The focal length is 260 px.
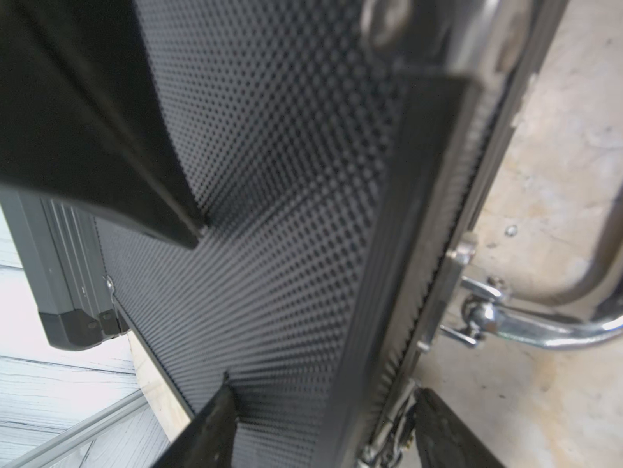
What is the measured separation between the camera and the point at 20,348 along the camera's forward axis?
0.427 m

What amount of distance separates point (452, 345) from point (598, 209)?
0.055m

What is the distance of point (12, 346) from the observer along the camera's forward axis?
1.378 feet

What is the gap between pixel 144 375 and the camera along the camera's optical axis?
517 millimetres

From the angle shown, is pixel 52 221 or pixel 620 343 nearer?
pixel 620 343

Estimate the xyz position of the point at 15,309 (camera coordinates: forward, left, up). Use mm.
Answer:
(406, 456, -110)

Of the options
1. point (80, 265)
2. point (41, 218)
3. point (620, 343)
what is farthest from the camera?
point (80, 265)

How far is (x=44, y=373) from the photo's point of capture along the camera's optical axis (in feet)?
1.528

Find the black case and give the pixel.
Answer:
(278, 182)

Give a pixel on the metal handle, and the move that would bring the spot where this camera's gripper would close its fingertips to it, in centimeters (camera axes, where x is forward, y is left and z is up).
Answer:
[581,332], offset (-2.8, -6.8, 3.0)

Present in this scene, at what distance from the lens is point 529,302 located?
7.5 cm

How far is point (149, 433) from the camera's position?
54.4cm

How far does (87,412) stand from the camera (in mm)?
541

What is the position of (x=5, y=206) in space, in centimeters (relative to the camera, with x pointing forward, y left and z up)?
(18.6, 21.3, 1.8)

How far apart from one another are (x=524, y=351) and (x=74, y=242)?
293 millimetres

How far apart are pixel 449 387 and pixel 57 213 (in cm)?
27.5

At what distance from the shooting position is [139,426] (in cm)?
55.1

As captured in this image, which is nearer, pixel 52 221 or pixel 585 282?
pixel 585 282

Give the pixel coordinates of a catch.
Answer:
[391,429]
